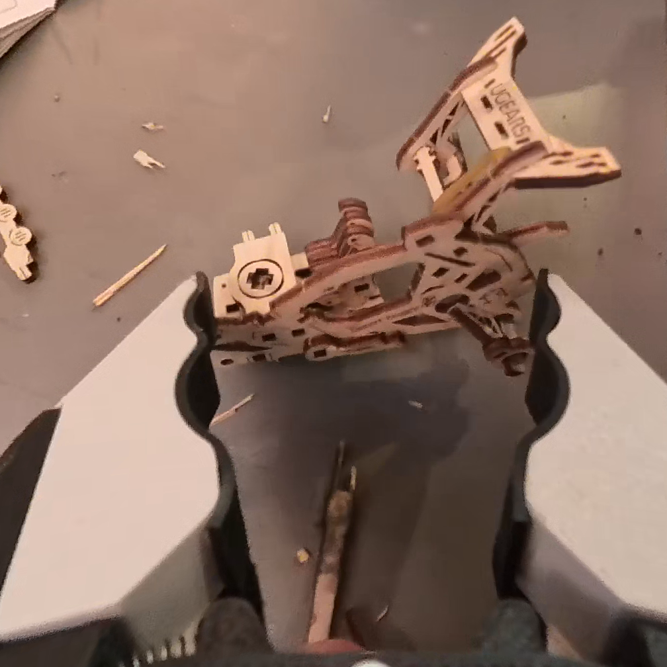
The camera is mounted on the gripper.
nearer of point column 123, row 520 and the table @ column 220, row 105: Point column 123, row 520.
point column 339, row 505 camera distance: 15cm.
point column 81, row 323 camera range: 16cm.
camera depth of point column 319, row 198: 18cm.
point column 594, row 59 behind point column 451, row 452 (depth): 4cm.
depth at point column 405, row 634: 15cm.
